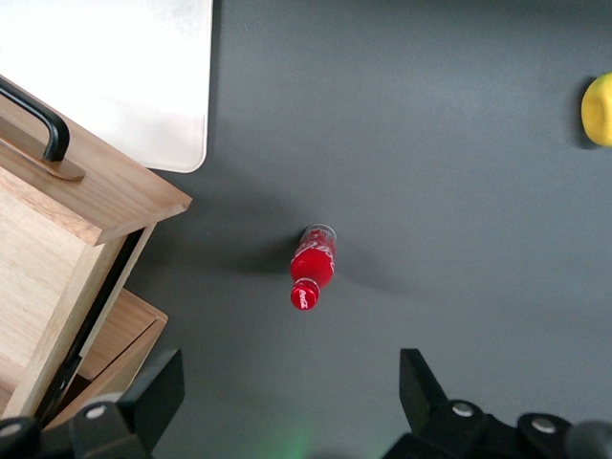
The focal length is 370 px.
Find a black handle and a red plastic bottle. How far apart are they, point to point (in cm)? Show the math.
Black handle: pixel (58, 142), depth ≈ 27.3 cm
Red plastic bottle: pixel (313, 260), depth ≈ 42.6 cm
Difference in the image plane ≈ 21.6 cm
Depth difference = 42.6 - 27.3 = 15.3 cm
Straight-line distance = √(difference in the image plane² + depth difference²) = √(21.6² + 15.3²) = 26.5 cm
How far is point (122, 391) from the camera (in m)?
0.60
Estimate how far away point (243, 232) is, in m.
0.56
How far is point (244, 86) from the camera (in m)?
0.50
